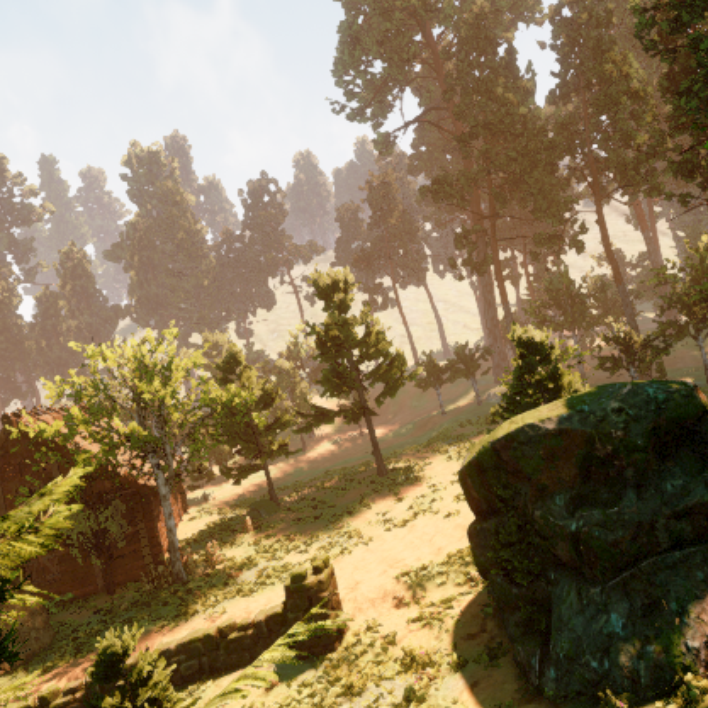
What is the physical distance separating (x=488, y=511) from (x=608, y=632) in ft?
12.8

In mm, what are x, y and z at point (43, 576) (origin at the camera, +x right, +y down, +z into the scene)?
(-12883, 9289, 25464)

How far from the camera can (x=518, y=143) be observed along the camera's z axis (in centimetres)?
3855

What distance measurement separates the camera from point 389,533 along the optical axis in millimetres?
22158

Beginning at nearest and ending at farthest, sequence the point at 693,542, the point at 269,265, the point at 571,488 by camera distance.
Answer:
the point at 693,542, the point at 571,488, the point at 269,265

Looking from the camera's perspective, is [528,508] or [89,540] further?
[89,540]

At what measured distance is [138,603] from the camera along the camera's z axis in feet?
73.0

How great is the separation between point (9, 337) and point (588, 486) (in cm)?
8455

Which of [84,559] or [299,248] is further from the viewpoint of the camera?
[299,248]

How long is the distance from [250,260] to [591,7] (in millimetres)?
55136

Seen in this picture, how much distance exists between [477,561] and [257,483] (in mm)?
32221

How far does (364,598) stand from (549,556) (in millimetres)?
8730

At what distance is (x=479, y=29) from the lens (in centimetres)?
3905

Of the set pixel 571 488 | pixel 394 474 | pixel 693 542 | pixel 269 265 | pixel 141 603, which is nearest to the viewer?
pixel 693 542

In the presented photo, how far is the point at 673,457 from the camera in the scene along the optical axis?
30.8 ft

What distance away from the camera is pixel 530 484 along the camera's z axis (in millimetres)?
10573

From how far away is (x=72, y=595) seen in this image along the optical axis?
2416 cm

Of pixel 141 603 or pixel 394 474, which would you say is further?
pixel 394 474

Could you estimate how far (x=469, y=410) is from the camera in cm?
4259

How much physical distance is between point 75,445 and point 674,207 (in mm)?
78685

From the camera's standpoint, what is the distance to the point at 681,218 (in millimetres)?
72794

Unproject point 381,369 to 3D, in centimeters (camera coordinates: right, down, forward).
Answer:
(156, 72, 2821)

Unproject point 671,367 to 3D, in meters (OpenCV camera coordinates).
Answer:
(25.72, 1.08, 41.16)
